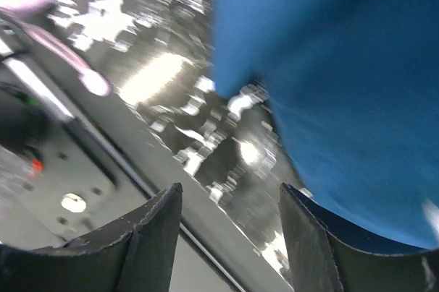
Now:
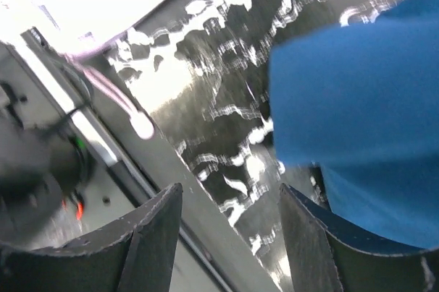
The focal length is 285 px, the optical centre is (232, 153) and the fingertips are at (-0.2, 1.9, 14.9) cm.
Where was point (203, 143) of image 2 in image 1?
[155, 95]
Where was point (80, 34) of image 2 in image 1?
out of view
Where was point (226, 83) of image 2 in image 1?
[175, 33]
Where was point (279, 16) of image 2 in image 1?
out of view
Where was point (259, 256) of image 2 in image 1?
[223, 205]
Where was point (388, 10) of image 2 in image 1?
out of view
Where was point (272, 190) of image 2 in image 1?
[229, 138]
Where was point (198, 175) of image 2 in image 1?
[154, 129]
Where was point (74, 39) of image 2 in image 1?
out of view
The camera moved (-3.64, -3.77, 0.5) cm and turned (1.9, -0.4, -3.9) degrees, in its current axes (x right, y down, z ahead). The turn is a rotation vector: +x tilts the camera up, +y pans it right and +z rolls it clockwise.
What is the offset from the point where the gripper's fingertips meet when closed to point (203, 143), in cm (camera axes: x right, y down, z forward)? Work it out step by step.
Match in image 1: (155, 95)
Lens distortion: small
Corrected for the turn = (155, 95) rotated by (-1.9, 0.4, 3.9) degrees = (161, 100)
Disparity in y = 100 − 143 = -43 px
Pixels from centre = 100 − 153 = -53 px
Depth = (focal length × move down − pixels from centre × move ahead) / disparity = (285 × (-3.77) − (-53) × 0.5) / (-43) = (-1074.45 − (-26.5)) / (-43) = -1047.95 / (-43) = 24.4 cm
Right of the camera = (x − centre x) × depth / focal length = (203 − 232) × 24.4 / 285 = -2.5 cm
Down from the camera = (y − centre y) × depth / focal length = (143 − 153) × 24.4 / 285 = -0.9 cm
Offset = (right, down, depth) − fingertips = (-2.5, -0.9, 24.4) − (-0.2, 1.9, 14.9) = (-2.3, -2.8, 9.5) cm
Is that point where the fingertips would close? no
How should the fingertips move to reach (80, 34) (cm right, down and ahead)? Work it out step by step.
Match in image 1: out of view, so can't triangulate
Estimated depth ≈ 20.9 cm
Right of the camera ≈ -11.3 cm
Down from the camera ≈ -8.9 cm
Offset = (right, down, depth) − fingertips = (-11.3, -8.9, 20.9) − (-0.2, 1.9, 14.9) = (-11.1, -10.8, 6.0) cm
Is that point where the fingertips would close? no
